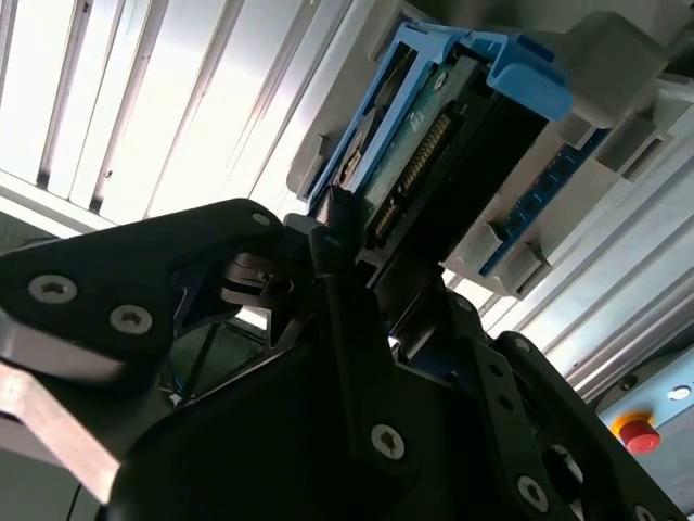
Prompt: If I'm looking through this camera, how far away is the surface at column 227, row 75?
Options: 178mm | 282mm | 112mm
Response: 282mm

Prompt: If I'm looking through this camera, how far away is the surface at column 506, row 59?
Options: 165mm | 297mm | 92mm
Response: 92mm

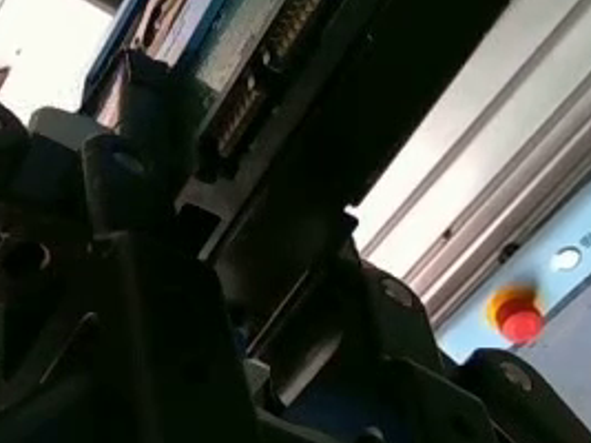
Prompt: If I'm looking through this camera, how far away is the surface at column 25, row 207?
Options: 69mm | 106mm
Response: 106mm

Prompt: If I'm looking through this camera, how far away is the surface at column 80, row 302?
Options: 95mm | 21mm | 44mm
Response: 95mm

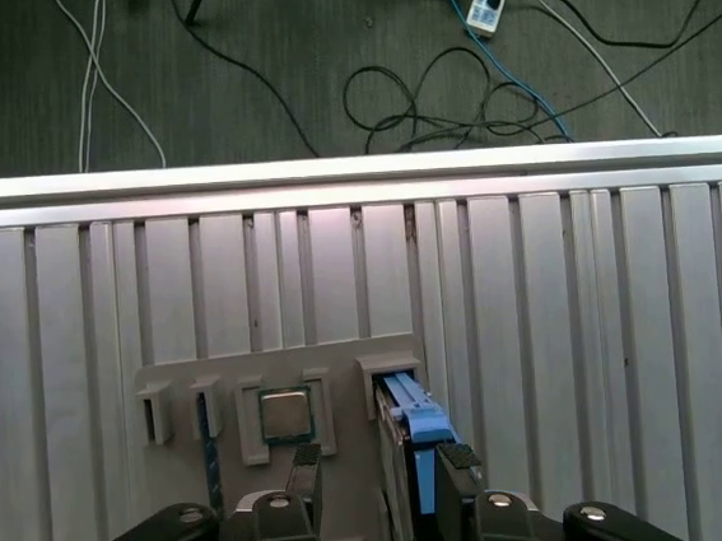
Prompt: If I'm looking through this camera, how far away is the surface at column 270, row 91?
Options: 2026mm | 1211mm | 724mm
Response: 1211mm

Prompt: If I'm looking through this camera, how far away is the surface at column 362, row 293?
Options: 379mm | 187mm
Response: 379mm

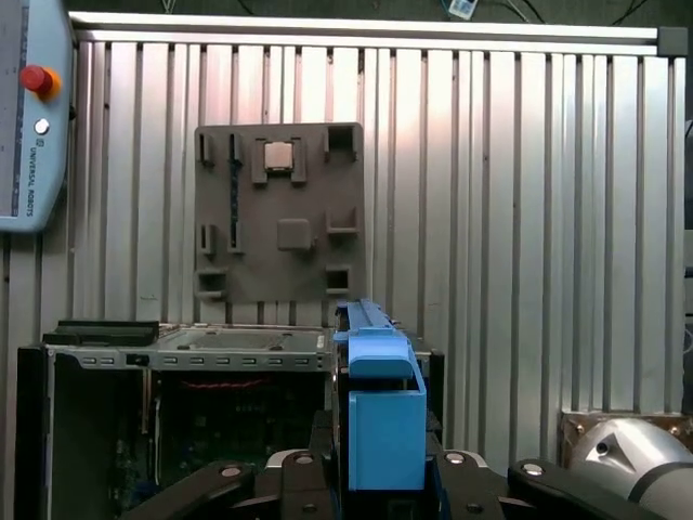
Prompt: If I'm looking through this camera, how far away is the surface at column 67, row 307?
Options: 116mm | 1135mm | 248mm | 531mm
Response: 531mm

Prompt: If I'm looking through this camera, how far away is the surface at column 278, row 41?
Options: 258mm | 541mm
Response: 541mm

